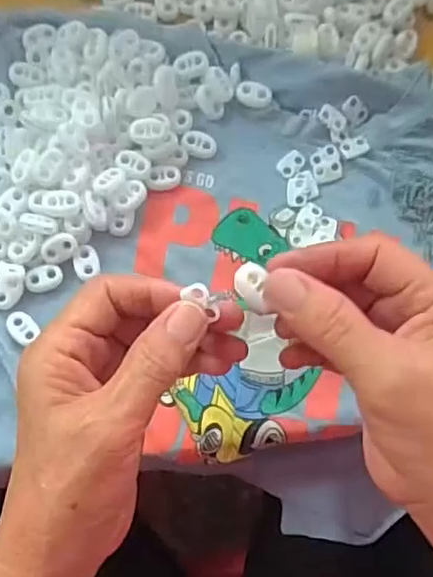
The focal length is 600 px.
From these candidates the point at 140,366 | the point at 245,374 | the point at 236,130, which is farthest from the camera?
the point at 236,130

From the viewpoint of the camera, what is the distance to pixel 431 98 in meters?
0.41

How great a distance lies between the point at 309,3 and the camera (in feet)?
1.33

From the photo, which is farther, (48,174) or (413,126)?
(413,126)

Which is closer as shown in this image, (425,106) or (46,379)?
(46,379)

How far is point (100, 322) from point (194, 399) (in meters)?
0.11

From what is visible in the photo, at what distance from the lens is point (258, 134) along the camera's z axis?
39.7cm

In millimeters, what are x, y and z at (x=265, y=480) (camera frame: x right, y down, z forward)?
(37, 145, 439)

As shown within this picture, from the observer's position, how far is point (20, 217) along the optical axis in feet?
1.15

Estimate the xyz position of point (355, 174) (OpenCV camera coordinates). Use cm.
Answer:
(8.8, -7.1, 39.6)

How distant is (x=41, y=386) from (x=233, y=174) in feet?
0.68

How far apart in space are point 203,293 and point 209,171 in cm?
15.8

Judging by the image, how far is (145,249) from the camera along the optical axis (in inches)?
14.57

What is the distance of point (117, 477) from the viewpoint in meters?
0.23

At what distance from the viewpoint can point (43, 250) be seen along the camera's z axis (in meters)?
0.35

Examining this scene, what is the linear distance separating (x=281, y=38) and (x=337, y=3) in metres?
0.05

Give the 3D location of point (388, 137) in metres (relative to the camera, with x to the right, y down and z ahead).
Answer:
(0.110, -0.095, 0.404)

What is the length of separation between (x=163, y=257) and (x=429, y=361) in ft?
0.61

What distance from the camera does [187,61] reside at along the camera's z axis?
0.39 metres

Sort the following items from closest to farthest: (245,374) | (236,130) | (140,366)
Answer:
1. (140,366)
2. (245,374)
3. (236,130)

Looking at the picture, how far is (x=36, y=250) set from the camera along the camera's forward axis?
355mm

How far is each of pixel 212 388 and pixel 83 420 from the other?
0.14 m

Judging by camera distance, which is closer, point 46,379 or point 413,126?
point 46,379
